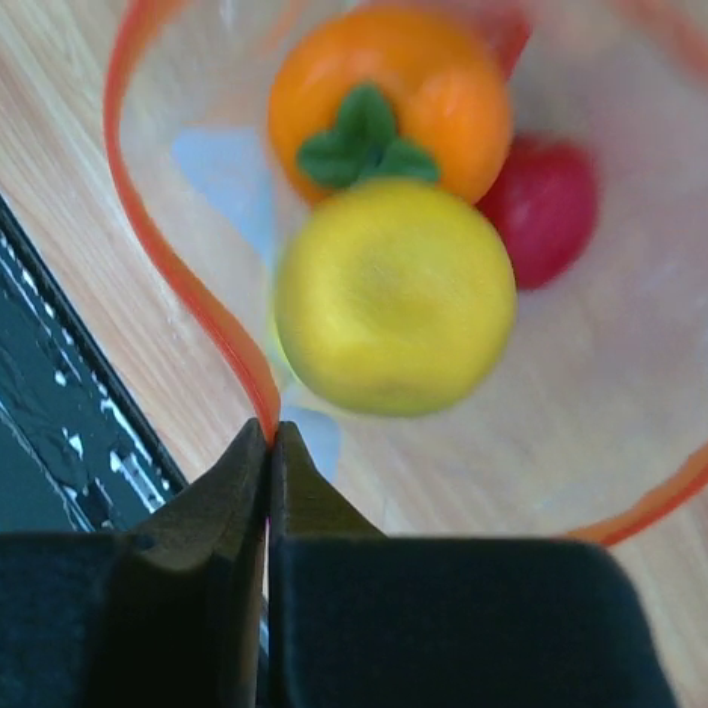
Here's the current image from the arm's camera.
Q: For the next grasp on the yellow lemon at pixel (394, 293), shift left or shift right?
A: Right.
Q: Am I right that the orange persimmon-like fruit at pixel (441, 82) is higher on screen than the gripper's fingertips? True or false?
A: True.
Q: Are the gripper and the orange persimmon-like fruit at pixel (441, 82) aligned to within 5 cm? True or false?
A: False.
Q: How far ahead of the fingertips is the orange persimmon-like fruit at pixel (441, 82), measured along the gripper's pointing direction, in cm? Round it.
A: 11 cm.
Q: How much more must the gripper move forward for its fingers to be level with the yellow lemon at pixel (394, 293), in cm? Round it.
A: 4 cm.
